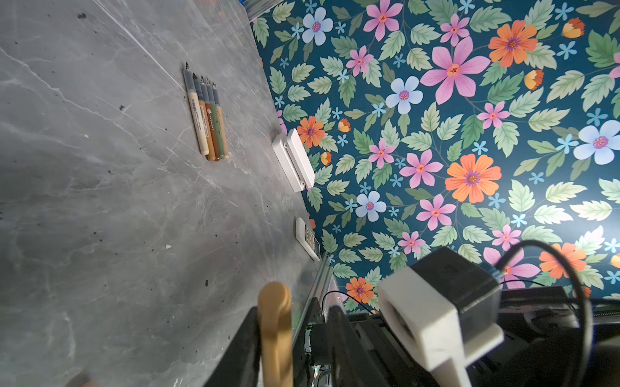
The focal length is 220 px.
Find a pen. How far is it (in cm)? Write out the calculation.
Location: (192, 97)
Edges: (185, 67), (206, 155)
Apparent size = √((206 - 185)² + (155 - 67)²) = 90 px
Real size ≈ 11.8 cm
Depth = focal length · real size / apparent size = 220 · 11.8 / 90 = 28.8 cm
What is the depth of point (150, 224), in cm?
20.4
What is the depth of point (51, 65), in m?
0.165
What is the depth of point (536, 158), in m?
0.514
